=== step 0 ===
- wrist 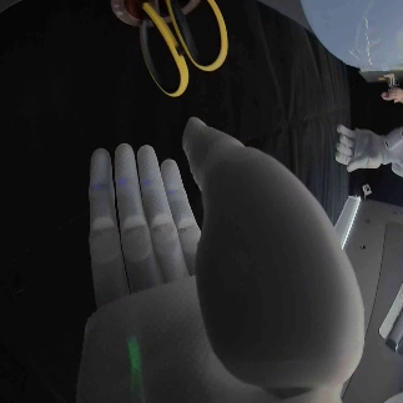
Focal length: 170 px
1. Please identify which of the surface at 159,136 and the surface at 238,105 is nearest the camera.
surface at 159,136
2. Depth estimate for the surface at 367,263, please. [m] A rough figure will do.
1.3
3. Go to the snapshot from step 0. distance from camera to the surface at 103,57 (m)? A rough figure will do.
0.4
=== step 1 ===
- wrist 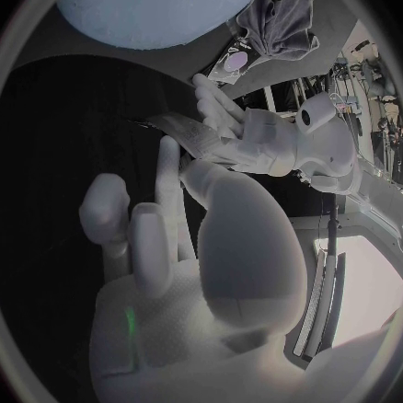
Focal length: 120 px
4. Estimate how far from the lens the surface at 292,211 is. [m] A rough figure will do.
2.4
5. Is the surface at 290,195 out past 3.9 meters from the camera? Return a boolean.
False
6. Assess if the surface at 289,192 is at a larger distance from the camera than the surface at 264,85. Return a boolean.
True
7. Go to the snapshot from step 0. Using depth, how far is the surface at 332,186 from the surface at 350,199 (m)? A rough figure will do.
1.3
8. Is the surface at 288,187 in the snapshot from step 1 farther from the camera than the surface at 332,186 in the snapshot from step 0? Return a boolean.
True
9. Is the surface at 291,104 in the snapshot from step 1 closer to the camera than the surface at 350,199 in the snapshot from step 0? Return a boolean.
True
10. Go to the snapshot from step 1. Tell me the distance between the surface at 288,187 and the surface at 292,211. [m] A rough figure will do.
0.5
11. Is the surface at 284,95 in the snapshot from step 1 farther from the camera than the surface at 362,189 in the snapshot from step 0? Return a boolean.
False
